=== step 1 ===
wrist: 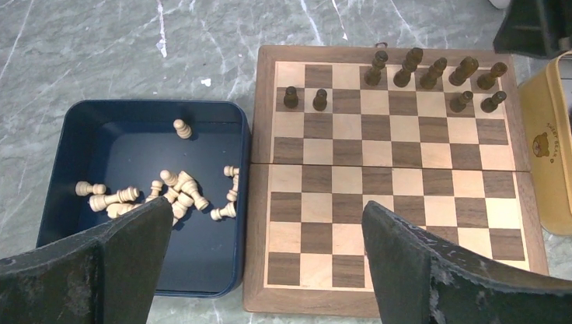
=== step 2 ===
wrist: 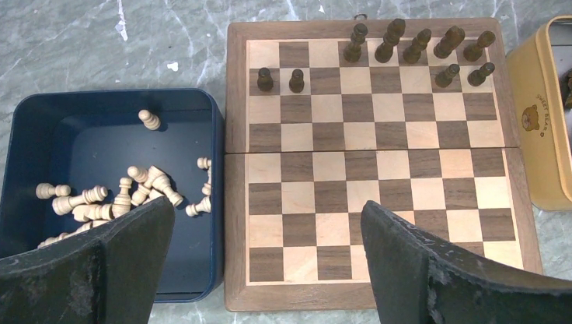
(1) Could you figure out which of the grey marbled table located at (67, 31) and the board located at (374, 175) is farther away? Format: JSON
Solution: {"estimate": "grey marbled table"}
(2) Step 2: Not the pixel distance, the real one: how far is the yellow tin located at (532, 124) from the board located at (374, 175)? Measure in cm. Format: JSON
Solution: {"estimate_cm": 16.9}
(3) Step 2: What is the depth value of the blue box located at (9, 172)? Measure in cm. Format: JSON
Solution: {"estimate_cm": 28.6}
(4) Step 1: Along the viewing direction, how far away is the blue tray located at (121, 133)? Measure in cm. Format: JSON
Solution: {"estimate_cm": 38.5}
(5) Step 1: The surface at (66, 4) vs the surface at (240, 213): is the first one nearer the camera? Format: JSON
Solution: {"estimate": false}
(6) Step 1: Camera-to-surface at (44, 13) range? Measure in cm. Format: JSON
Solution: {"estimate_cm": 43.7}
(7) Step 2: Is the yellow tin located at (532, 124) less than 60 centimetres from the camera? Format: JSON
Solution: {"estimate": true}
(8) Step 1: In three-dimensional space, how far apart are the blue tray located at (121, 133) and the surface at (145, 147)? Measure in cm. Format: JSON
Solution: {"estimate_cm": 3.5}
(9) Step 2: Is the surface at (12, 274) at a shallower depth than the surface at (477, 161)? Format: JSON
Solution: {"estimate": true}
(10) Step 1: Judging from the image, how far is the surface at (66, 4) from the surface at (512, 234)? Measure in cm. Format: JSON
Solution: {"estimate_cm": 59.8}
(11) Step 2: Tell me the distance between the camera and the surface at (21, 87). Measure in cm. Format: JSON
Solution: {"estimate_cm": 36.3}
